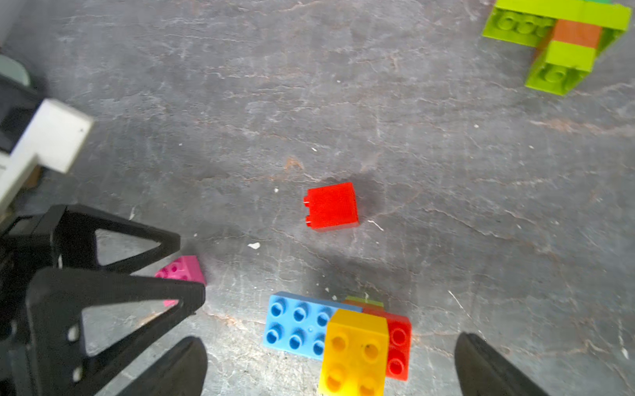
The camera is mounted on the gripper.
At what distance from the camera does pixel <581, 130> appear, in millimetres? 212
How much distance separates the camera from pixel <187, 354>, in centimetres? 8.7
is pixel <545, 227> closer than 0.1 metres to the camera nope
